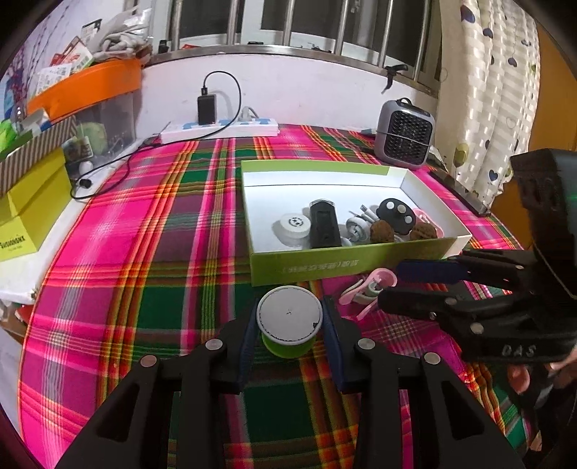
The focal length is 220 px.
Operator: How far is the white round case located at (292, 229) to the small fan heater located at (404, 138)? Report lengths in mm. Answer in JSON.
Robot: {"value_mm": 337}
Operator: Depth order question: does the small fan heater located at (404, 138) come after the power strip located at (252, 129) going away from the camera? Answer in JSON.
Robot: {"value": false}
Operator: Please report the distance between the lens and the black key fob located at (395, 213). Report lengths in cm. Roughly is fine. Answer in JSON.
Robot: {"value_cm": 23}
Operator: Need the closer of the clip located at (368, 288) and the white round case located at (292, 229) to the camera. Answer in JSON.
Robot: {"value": "clip"}
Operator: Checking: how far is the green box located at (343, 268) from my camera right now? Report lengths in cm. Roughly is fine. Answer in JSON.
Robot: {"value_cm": 17}
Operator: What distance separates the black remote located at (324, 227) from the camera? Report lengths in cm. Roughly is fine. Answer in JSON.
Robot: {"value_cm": 19}
